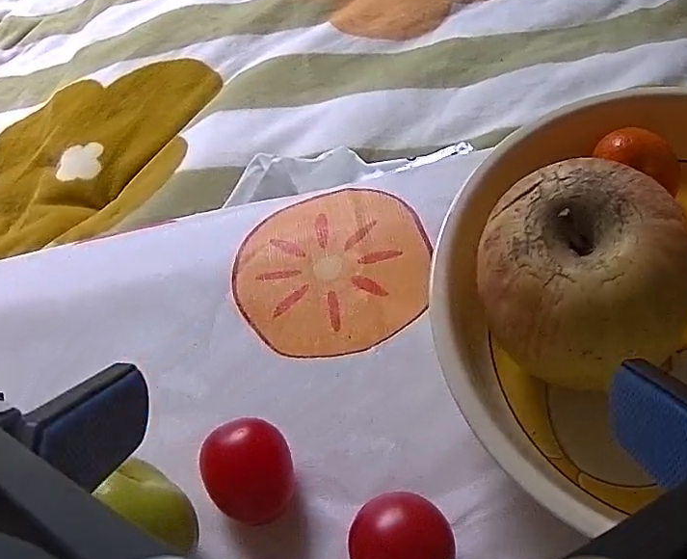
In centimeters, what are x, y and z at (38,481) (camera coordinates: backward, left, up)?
(-8.3, 3.8, -2.6)

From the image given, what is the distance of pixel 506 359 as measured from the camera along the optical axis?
0.25 meters

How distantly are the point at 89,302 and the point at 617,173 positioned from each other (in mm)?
223

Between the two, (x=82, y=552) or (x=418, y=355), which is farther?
(x=418, y=355)

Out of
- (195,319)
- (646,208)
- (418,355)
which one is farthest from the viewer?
(195,319)

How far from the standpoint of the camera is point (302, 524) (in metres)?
0.23

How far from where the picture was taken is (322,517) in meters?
0.23

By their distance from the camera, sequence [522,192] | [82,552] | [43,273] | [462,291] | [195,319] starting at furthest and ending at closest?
[43,273] → [195,319] → [462,291] → [522,192] → [82,552]

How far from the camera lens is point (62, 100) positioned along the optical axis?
71.5 centimetres

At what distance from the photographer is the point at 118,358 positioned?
0.28m

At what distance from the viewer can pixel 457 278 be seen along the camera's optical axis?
243mm

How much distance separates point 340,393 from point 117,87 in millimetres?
553

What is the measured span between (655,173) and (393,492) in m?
0.15

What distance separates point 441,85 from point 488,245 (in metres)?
0.45

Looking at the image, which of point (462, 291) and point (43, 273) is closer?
point (462, 291)

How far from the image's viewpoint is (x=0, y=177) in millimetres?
676

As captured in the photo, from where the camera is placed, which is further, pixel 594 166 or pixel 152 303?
pixel 152 303

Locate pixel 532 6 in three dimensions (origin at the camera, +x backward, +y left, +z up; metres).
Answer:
(-0.693, -0.197, 0.283)

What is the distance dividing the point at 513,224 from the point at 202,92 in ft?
1.72

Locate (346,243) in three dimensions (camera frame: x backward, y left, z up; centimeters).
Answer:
(-30.2, -0.1, 1.5)

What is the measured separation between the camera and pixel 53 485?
8.2 centimetres

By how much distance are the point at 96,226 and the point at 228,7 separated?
324 millimetres

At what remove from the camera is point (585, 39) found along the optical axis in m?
0.65
